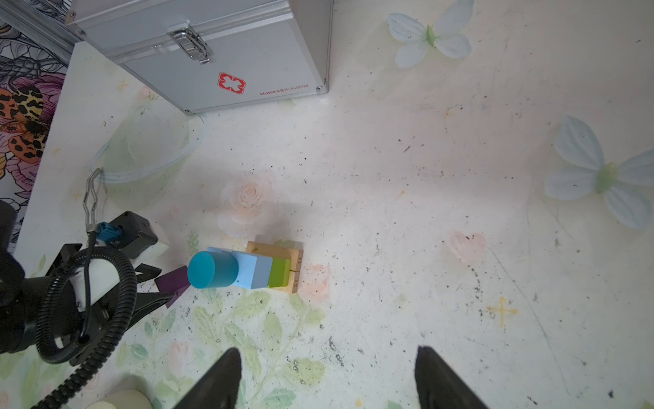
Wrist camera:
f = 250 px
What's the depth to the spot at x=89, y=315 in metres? 0.228 m.
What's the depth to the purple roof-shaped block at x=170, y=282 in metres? 0.339 m.
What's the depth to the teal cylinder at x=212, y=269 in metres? 0.204 m.
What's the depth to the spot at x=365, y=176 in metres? 0.310 m.
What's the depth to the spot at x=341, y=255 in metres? 0.295 m.
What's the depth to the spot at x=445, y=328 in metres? 0.245 m.
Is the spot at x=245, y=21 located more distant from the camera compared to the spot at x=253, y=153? No.
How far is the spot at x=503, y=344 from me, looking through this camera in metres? 0.228 m.
